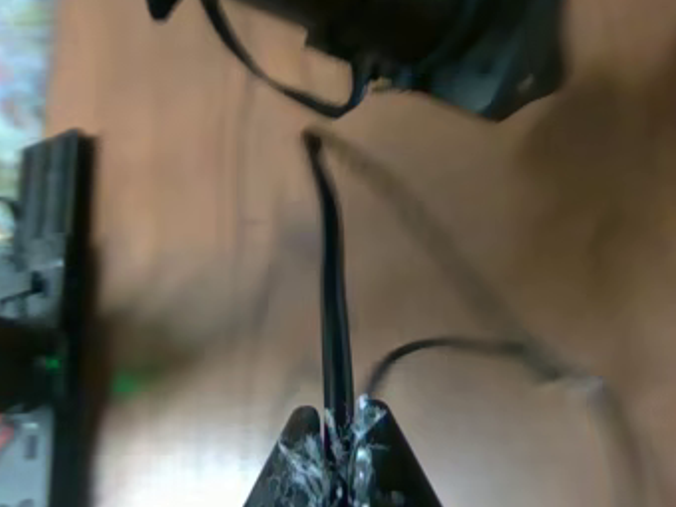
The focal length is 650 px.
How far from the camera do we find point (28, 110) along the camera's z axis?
3.299 ft

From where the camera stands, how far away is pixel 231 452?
1.282 feet

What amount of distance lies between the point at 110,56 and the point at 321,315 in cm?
34.6

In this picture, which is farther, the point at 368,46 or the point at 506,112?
the point at 506,112

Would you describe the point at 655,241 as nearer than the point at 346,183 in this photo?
Yes

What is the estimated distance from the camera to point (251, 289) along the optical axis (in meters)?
0.43

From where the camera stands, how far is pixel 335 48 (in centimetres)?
22.6

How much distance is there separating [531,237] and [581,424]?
0.11m

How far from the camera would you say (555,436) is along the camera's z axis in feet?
1.09

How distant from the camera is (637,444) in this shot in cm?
31.9

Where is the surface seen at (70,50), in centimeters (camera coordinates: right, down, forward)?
(-25.8, -19.6, 61.0)

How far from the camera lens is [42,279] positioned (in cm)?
46.1

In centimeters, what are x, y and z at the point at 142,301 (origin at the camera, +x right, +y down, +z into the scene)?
(-14.0, 3.4, 46.0)

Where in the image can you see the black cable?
[333,281]

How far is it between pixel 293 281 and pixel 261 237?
0.141 feet

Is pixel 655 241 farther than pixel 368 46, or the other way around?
pixel 655 241

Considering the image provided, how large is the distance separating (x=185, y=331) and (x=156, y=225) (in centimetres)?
9.3

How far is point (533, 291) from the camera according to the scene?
0.37m
